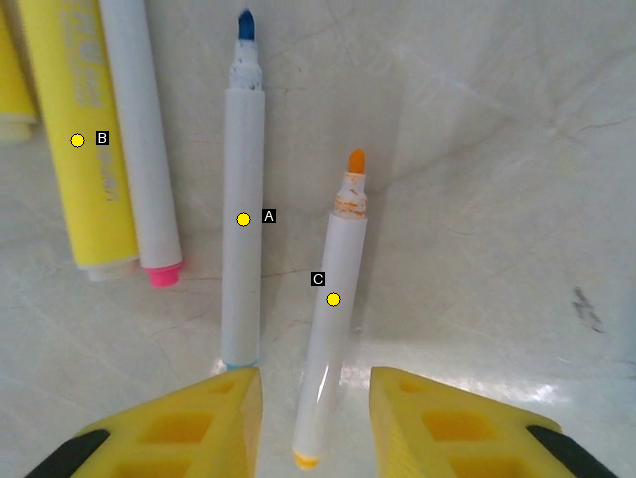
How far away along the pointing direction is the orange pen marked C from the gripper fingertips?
0.013 m

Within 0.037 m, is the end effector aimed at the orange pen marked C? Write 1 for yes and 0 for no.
1

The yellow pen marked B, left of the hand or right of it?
left

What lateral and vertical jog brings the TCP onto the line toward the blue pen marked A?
0.018 m to the left and 0.035 m up

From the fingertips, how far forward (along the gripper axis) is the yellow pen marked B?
0.018 m

